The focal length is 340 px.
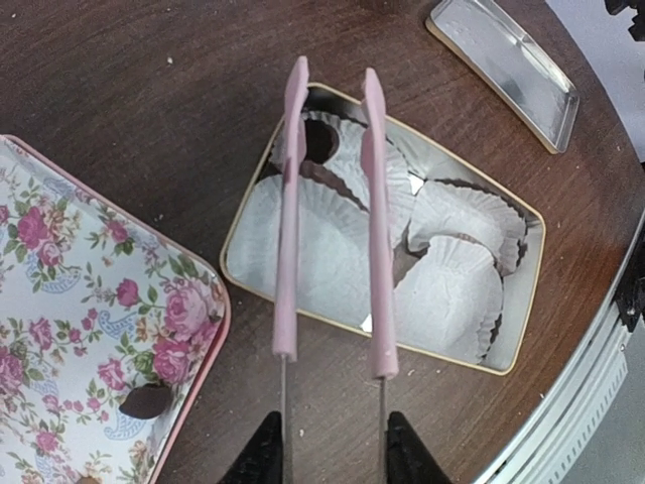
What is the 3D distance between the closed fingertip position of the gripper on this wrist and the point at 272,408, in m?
0.117

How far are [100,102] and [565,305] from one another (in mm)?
428

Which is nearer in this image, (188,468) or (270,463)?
(270,463)

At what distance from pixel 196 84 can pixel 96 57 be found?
0.280 feet

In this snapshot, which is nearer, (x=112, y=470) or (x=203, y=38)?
(x=112, y=470)

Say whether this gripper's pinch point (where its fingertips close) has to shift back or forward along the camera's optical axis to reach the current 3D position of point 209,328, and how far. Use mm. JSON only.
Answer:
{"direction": "forward", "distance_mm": 80}

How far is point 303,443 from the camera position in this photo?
0.198 metres

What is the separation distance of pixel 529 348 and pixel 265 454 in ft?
0.895

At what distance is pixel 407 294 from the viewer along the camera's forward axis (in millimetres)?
215

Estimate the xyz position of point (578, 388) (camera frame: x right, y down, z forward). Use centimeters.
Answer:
(26.7, 14.7, 27.8)

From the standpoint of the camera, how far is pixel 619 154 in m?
0.346

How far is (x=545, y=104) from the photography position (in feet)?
0.973

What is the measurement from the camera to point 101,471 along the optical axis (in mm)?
152

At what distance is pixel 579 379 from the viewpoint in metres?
0.279

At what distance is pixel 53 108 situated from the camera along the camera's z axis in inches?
6.57

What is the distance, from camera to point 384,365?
8.3 cm

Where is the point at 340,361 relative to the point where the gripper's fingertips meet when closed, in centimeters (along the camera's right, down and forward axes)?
(0.5, 1.7, 11.7)

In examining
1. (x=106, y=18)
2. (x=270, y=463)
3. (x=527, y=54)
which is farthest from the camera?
(x=527, y=54)

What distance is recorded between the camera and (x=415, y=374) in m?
0.224

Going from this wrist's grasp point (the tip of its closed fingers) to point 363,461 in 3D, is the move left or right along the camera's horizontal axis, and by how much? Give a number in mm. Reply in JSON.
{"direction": "right", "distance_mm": 22}

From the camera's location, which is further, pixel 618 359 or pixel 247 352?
pixel 618 359

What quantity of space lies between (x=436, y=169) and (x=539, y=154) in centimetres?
15.9

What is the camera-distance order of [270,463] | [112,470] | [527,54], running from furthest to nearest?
[527,54] → [112,470] → [270,463]

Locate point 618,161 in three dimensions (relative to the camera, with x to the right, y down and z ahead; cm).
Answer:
(39.7, -12.4, 34.3)

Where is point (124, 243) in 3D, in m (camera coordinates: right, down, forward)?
(-0.119, -0.005, 0.172)

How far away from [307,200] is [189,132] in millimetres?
89

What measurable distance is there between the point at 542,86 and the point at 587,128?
0.297 ft
